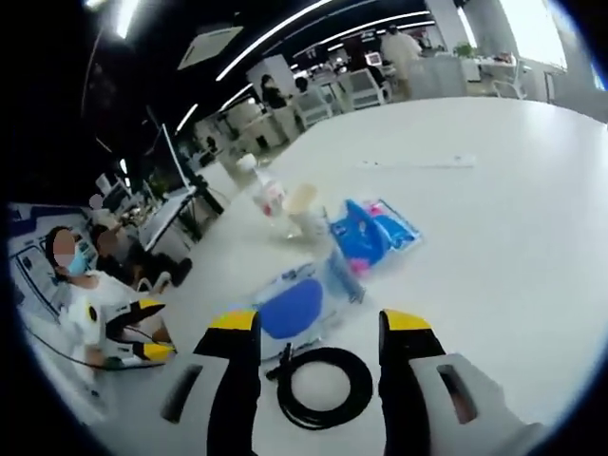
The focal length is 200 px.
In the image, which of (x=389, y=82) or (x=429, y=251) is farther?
(x=389, y=82)

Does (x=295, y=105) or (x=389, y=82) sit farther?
(x=295, y=105)

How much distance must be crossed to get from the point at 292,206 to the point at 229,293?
0.216m

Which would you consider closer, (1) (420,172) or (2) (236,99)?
(1) (420,172)

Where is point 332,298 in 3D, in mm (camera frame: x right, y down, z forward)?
(22, 99, 243)

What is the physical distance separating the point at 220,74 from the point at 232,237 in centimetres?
503.3

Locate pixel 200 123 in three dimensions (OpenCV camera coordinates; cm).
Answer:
(-287.7, -244.2, 401.7)

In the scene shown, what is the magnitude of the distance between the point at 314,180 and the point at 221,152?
4908 millimetres

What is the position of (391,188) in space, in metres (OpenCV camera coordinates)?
(0.149, -0.064, 0.370)

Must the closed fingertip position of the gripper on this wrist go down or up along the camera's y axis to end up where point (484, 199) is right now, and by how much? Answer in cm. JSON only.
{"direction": "up", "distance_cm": 9.2}

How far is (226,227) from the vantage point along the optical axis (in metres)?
0.576

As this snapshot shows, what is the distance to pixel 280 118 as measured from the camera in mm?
3378

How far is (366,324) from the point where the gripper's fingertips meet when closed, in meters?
0.119

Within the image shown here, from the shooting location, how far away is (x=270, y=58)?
3562 millimetres

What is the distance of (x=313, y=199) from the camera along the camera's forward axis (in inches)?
12.05

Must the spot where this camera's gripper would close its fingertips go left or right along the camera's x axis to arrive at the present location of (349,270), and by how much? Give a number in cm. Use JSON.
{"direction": "right", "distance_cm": 3.1}

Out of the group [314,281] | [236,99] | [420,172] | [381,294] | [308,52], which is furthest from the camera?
[236,99]

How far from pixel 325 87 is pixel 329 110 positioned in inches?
27.26

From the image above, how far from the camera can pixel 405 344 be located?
66mm

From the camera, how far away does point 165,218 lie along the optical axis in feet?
1.678

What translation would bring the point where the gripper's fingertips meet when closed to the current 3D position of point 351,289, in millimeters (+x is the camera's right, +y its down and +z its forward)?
(32, 27, 104)

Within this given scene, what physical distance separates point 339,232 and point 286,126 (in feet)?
12.068

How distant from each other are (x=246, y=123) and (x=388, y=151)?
496.2 centimetres

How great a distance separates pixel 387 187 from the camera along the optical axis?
14.87 inches

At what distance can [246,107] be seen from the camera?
422.8 cm

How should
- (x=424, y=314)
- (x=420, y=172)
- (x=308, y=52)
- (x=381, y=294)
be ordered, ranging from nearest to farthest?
(x=424, y=314), (x=381, y=294), (x=420, y=172), (x=308, y=52)

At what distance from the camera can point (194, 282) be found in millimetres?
440
